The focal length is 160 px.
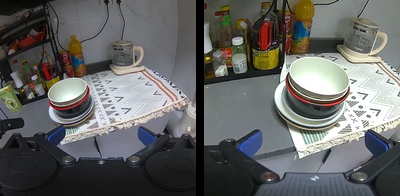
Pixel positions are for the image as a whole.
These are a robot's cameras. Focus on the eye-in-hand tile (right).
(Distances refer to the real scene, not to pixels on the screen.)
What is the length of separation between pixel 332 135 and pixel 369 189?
35.5 centimetres

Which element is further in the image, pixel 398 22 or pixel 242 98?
pixel 398 22

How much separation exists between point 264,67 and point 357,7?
0.586 m

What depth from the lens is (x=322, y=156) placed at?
1.720 feet

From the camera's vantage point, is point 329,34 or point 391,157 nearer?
point 391,157

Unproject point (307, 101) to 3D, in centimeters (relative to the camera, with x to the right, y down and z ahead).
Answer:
(1.1, 0.8, 33.2)

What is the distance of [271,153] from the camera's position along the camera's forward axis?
1.162 ft

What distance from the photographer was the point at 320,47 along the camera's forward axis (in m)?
0.739

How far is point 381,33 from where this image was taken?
0.626 meters

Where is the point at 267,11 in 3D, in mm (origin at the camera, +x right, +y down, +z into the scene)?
(-113, -270, 429)

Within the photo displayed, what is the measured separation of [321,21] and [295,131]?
1.838ft

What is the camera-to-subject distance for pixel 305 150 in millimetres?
371

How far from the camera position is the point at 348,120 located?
1.408 feet

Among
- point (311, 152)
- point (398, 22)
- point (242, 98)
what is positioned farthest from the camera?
point (398, 22)

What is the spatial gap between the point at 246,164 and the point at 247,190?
0.068 ft

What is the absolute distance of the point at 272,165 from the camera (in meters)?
0.421

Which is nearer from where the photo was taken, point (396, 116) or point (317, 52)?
point (396, 116)

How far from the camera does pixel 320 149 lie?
39.1cm

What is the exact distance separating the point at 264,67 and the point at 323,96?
29.0cm

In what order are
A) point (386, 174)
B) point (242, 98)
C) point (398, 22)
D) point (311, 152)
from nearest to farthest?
1. point (386, 174)
2. point (311, 152)
3. point (242, 98)
4. point (398, 22)

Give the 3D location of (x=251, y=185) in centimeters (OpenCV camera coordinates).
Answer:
(-2.1, 3.6, 5.4)

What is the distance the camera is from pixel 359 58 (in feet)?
2.263

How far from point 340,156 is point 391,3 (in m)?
0.923
